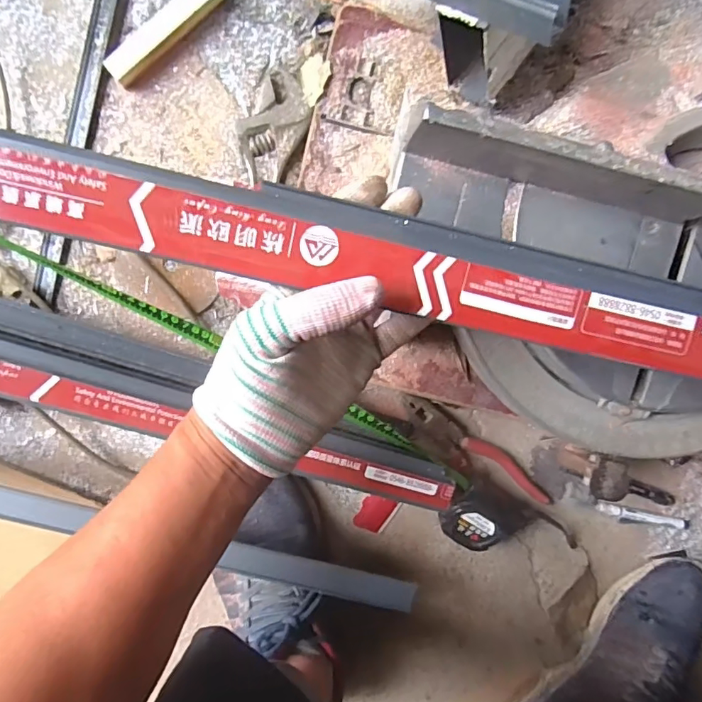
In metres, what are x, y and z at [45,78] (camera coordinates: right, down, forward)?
(-0.284, -0.251, 0.460)

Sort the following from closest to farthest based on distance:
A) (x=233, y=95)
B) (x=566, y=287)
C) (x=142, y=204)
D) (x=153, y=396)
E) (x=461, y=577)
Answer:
(x=142, y=204)
(x=566, y=287)
(x=153, y=396)
(x=233, y=95)
(x=461, y=577)

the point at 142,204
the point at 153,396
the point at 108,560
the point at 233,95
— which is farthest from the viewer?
the point at 233,95

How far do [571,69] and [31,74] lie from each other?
490 mm

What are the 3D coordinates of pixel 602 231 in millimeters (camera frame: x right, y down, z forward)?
(201, -94, 410)

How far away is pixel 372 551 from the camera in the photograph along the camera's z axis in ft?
1.72

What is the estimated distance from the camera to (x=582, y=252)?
406 mm

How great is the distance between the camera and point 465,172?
0.39 metres

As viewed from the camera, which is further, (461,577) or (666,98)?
(461,577)

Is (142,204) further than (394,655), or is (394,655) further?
(394,655)

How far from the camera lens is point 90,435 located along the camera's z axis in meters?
0.49

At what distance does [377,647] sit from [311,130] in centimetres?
55.0

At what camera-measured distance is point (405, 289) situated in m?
0.29

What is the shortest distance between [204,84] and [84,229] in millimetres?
272

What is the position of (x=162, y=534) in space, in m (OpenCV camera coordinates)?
(-0.097, 0.095, 0.247)

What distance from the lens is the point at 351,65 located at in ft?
1.49

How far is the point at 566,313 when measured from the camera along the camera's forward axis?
0.995ft

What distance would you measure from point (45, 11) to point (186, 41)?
0.13 m

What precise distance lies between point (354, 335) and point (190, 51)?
344 millimetres

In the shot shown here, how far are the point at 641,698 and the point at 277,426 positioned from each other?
1.558 feet

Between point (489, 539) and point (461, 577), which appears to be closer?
point (489, 539)

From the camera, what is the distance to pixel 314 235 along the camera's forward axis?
283 mm

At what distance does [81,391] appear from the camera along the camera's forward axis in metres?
0.38
